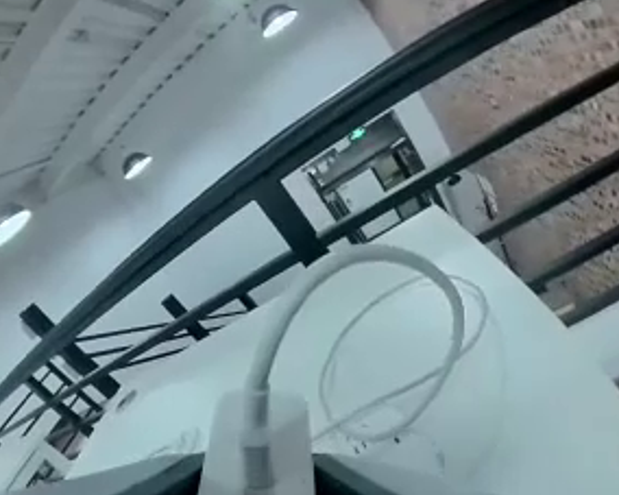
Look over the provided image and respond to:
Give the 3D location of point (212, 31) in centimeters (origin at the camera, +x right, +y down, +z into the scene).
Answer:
(-143.0, -346.3, 468.5)

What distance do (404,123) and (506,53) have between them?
3001 millimetres

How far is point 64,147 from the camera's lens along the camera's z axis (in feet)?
13.06

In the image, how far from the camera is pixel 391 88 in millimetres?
607

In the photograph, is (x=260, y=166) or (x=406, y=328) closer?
(x=406, y=328)

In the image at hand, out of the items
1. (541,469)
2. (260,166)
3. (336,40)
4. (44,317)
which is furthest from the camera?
(336,40)

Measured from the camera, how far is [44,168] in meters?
4.08

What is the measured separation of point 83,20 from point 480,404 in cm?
377.2

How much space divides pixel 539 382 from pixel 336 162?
5.71m

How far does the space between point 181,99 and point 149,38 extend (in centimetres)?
161.4

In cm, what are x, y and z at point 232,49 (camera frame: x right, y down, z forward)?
(-114.6, -319.0, 483.6)

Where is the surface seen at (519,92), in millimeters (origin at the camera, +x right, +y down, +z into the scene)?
(1686, -1261, 2378)

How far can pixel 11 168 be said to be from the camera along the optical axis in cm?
331.4

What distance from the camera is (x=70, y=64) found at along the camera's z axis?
9.058 feet

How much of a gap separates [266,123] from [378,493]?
220.85 inches

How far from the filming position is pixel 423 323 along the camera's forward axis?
0.31 meters

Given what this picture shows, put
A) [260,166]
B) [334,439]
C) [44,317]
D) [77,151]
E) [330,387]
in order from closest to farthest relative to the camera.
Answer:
[334,439] → [330,387] → [260,166] → [44,317] → [77,151]

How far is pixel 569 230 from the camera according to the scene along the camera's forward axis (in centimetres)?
256.6

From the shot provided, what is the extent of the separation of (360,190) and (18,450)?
5663 millimetres

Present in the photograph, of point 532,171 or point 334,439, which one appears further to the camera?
point 532,171

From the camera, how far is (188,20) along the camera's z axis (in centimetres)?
345.2

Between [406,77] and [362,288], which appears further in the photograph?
[406,77]

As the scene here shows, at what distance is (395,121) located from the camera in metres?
5.34
